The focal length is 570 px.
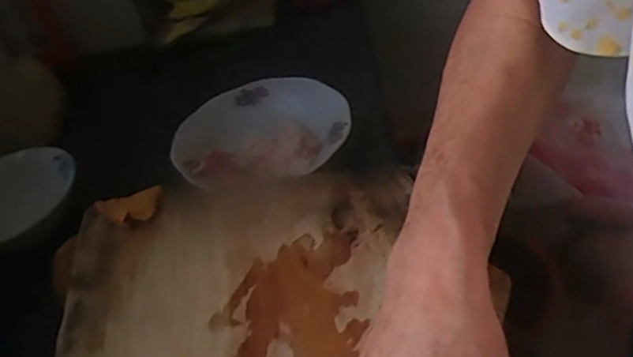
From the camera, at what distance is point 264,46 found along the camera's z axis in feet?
2.97

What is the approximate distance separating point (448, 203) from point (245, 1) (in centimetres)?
70.9

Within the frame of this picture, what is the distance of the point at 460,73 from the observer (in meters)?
0.30

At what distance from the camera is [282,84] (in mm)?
670

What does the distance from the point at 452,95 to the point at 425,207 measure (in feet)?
0.23

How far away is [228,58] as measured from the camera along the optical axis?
87.8 centimetres

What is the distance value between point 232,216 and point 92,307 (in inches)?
5.35

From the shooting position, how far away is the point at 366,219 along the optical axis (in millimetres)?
479

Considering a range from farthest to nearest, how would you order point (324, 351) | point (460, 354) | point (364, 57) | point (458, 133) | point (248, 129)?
1. point (364, 57)
2. point (248, 129)
3. point (324, 351)
4. point (458, 133)
5. point (460, 354)

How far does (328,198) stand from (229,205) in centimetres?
9.2

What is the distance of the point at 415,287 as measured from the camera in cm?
24.0

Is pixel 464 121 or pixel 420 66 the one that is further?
pixel 420 66

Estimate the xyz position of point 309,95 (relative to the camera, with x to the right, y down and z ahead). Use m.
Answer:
(-0.007, -0.092, 0.630)

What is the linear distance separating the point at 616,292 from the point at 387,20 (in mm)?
648

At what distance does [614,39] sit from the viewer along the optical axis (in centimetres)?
27.3

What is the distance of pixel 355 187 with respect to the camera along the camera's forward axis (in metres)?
0.51

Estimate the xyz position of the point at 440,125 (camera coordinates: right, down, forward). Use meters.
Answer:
(0.063, -0.027, 0.292)

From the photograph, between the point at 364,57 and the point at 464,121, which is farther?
the point at 364,57

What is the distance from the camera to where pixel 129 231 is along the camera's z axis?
0.49 metres

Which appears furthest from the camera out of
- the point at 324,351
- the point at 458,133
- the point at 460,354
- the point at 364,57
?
the point at 364,57

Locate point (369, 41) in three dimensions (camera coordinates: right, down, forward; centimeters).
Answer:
(9.7, -25.0, 104.3)

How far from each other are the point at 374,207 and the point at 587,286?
2.372 feet
